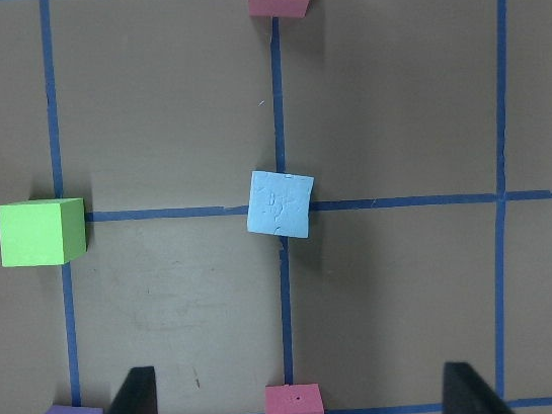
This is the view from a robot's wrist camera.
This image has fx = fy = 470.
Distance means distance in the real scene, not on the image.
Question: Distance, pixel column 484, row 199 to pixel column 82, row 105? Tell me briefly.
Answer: Straight line: 44.7 cm.

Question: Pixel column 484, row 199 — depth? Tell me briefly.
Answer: I'd say 52.3 cm.

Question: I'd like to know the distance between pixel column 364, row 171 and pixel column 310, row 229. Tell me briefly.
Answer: roughly 8.6 cm

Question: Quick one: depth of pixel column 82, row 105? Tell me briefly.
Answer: It's about 49.4 cm away.

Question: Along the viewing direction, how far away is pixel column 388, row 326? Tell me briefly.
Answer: I'd say 53.1 cm.

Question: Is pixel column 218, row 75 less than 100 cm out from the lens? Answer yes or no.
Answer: Yes

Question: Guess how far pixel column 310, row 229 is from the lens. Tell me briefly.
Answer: Roughly 51.8 cm from the viewpoint.

